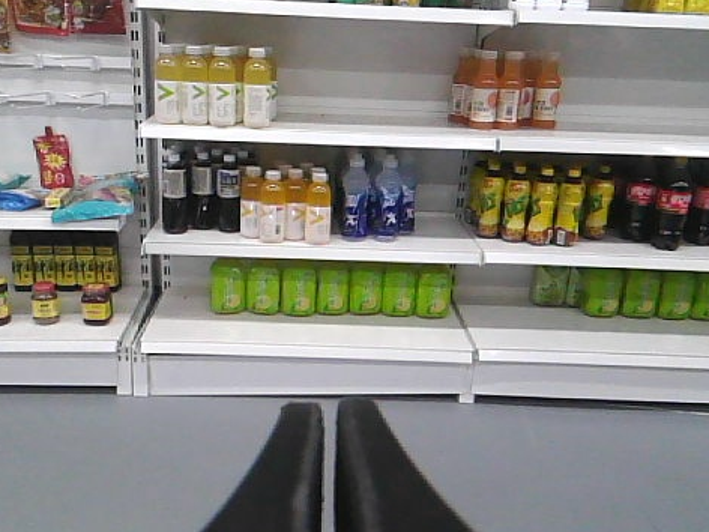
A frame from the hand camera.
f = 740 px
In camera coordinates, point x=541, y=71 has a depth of 2.04 m.
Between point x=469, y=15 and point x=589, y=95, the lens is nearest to point x=469, y=15.
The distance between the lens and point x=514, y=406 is 2.05 m.
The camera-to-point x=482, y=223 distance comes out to 2.08 m.
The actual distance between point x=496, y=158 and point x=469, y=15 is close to 0.45 m.
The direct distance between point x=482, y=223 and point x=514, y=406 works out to 0.51 m.
